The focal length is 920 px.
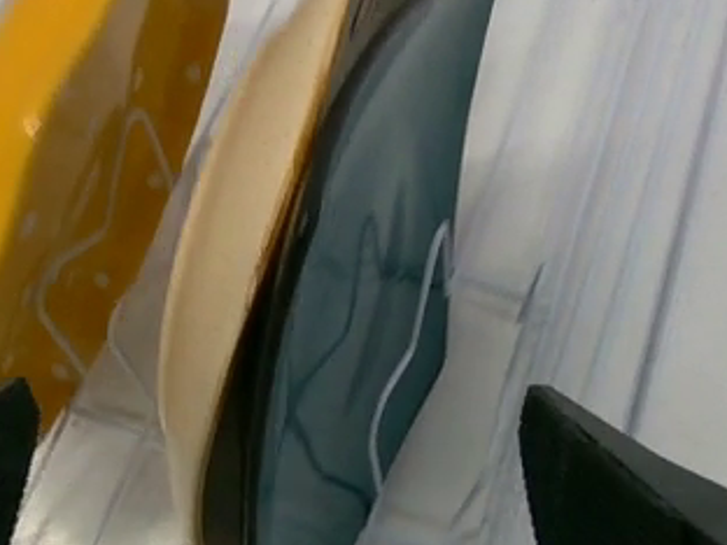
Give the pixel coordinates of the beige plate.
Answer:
(266, 203)

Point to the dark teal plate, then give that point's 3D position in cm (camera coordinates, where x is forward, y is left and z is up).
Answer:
(371, 320), at (26.0, -0.2, -1.4)

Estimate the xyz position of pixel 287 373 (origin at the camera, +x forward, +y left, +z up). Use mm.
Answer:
(209, 18, -23)

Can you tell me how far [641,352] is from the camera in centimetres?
39.8

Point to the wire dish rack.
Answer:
[702,122]

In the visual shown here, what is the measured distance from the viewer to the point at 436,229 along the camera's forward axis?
29.8cm

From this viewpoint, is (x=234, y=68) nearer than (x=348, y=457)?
No

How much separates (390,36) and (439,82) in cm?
3.4

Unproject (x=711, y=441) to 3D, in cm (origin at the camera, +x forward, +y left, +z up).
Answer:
(38.6, -14.5, -7.0)

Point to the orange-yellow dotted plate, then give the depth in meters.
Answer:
(45,168), 0.214 meters

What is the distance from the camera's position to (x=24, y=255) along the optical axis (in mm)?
235

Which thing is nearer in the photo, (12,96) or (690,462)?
(12,96)

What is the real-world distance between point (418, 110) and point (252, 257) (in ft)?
0.28

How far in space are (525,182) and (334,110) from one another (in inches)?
9.07

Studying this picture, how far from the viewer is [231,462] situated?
0.690 feet

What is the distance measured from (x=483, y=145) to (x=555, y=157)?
34mm

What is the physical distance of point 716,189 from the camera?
0.43 metres

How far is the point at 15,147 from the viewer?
0.19 metres

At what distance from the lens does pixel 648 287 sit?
0.41 metres

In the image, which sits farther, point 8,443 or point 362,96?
point 362,96

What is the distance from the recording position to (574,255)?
1.351 ft
